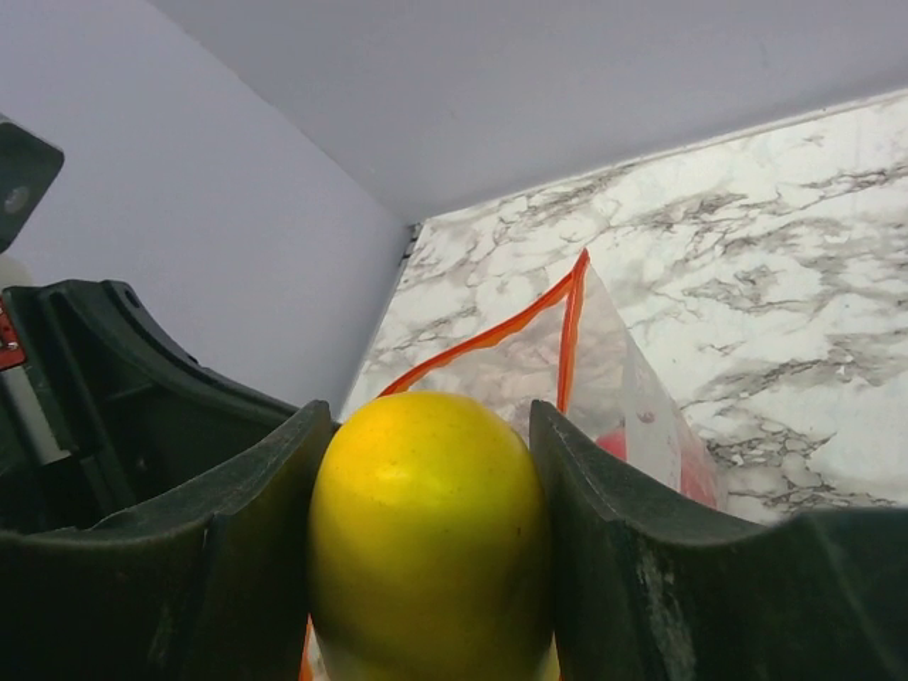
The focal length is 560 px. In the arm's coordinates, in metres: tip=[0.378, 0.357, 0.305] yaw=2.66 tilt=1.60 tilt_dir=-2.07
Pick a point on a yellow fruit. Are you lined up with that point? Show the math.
Yellow fruit: at (430, 542)
Where the gripper would land if it went straight down: (754, 637)
Gap right in the image ≈ 0.021 m, after correcting for the viewing angle (in raw pixels, the point is left of the landing spot)
Gap up in the image ≈ -0.048 m, after correcting for the viewing angle (in raw pixels, the point is above the landing spot)
Image right, in the arm's axes = (cos(yaw), sin(yaw)) = (cos(2.66), sin(2.66)) = (-0.886, 0.463)
Image up, in the arm's axes = (-sin(yaw), cos(yaw)) = (-0.463, -0.886)
Move = gap right * image right + gap up * image up = 0.021 * (-0.886, 0.463) + (-0.048) * (-0.463, -0.886) = (0.004, 0.052) m
Goal = tip + move = (0.378, 0.357) + (0.004, 0.052) = (0.382, 0.409) m
Distance to move = sqrt(0.004^2 + 0.052^2) = 0.052 m
Lined up (within 0.02 m)? 0.052 >= 0.02, so no
